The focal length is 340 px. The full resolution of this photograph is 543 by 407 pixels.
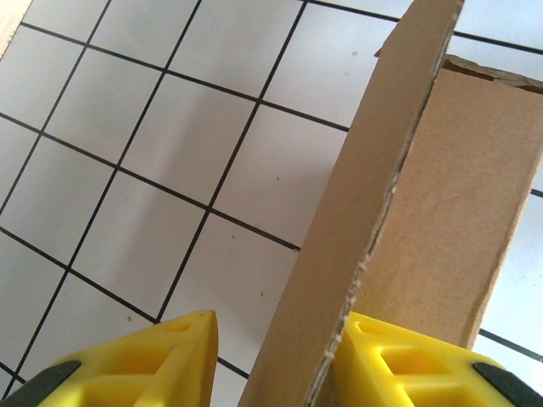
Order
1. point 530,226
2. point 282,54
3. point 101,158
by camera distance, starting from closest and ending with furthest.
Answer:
1. point 530,226
2. point 282,54
3. point 101,158

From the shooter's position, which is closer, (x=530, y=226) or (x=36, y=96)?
(x=530, y=226)

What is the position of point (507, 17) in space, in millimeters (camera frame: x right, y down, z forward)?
(177, -140, 248)

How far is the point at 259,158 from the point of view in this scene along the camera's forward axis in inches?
10.74

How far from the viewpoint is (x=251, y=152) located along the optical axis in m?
0.275

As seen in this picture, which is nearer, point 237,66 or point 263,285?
point 263,285

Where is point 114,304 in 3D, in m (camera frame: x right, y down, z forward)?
(-0.130, 0.083, 0.279)

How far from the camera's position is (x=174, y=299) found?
0.268 metres

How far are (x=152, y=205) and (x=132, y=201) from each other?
2.0 centimetres

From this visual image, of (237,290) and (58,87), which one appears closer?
(237,290)

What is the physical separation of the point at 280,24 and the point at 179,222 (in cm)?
19.3

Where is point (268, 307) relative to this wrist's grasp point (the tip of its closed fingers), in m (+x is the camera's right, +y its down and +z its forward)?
(-0.002, 0.042, 0.156)

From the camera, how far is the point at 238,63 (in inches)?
11.56

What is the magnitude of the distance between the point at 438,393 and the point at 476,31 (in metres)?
0.283

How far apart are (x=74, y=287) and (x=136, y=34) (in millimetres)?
245

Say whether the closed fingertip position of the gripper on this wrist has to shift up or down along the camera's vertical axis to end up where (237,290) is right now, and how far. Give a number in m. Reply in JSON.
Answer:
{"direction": "down", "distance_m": 0.031}

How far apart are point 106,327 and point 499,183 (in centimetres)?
29.2

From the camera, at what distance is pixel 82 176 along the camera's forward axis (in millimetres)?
309

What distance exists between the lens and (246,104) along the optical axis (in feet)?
0.933

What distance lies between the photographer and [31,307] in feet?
0.973

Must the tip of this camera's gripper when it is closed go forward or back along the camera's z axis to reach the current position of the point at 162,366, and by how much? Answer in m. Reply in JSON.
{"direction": "back", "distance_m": 0.031}

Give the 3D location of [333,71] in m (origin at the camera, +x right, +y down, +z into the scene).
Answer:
(0.052, -0.109, 0.272)

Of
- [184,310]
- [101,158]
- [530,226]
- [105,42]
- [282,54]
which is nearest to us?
[530,226]

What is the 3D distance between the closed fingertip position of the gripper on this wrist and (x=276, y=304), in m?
0.160

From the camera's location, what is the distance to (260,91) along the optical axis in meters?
0.284

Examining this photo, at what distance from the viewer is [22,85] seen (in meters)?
0.347

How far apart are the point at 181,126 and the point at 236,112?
0.169 feet
